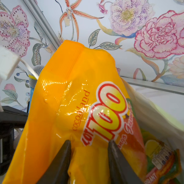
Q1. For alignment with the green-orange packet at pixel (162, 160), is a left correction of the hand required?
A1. No

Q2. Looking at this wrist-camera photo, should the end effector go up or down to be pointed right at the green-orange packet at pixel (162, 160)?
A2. Down

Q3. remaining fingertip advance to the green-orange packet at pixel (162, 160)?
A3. About 1.7 cm

